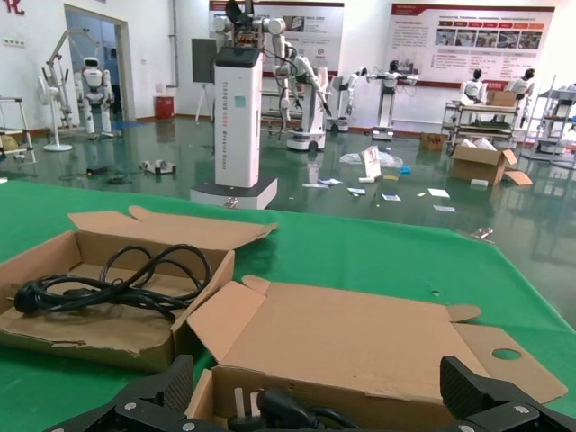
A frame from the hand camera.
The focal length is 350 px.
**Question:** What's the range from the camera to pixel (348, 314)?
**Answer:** 42.4cm

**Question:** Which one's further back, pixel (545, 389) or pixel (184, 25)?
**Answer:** pixel (184, 25)

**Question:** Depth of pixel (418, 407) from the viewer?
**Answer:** 27.2cm

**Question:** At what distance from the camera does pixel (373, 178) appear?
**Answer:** 417.8cm

